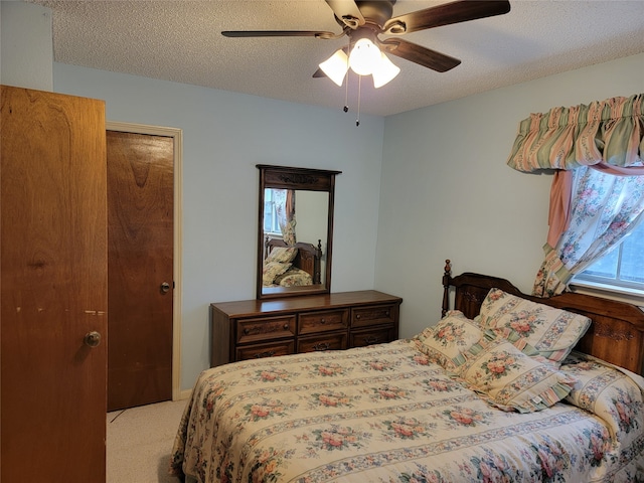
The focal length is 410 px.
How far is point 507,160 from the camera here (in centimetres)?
293

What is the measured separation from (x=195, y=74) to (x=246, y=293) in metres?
1.76

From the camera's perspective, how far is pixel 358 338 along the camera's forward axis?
366 centimetres

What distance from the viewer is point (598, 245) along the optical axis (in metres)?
2.41

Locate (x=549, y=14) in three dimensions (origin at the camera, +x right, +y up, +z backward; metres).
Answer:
(1.03, 1.03, -1.86)

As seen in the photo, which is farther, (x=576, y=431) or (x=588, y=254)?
(x=588, y=254)

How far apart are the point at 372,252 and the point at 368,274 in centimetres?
23

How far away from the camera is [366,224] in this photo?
4.12 m

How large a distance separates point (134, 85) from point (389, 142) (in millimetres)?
2281

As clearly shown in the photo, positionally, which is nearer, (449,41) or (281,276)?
(449,41)

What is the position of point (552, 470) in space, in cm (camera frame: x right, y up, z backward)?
(97, -96, -172)

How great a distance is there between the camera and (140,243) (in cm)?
311

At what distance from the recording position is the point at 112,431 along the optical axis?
287 centimetres

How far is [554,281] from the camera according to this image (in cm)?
257

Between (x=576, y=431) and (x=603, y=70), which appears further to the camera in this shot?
(x=603, y=70)

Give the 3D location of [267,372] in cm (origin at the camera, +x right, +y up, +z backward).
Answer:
(-30, -73, -228)

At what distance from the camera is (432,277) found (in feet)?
11.7

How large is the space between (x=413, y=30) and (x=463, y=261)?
2072mm

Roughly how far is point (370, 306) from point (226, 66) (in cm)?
226

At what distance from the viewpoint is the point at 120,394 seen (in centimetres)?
315

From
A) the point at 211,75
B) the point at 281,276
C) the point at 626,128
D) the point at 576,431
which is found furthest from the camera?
the point at 281,276

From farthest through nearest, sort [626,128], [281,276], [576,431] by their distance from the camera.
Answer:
[281,276] > [626,128] > [576,431]

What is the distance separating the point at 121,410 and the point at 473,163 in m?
3.32
